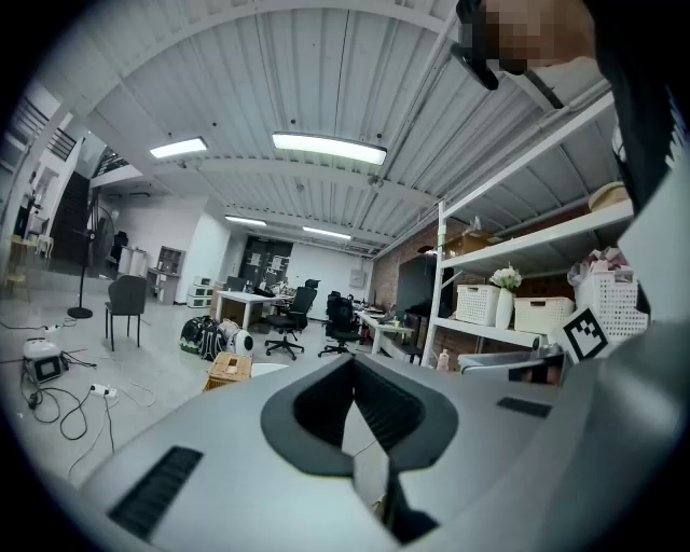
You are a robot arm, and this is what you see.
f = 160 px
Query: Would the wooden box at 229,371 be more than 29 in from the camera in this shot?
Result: no
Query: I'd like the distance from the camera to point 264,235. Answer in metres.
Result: 4.96 m
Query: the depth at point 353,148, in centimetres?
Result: 139 cm
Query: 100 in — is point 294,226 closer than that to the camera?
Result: no
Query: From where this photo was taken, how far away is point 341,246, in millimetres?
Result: 5102 mm
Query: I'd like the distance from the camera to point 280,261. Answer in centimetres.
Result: 502 cm
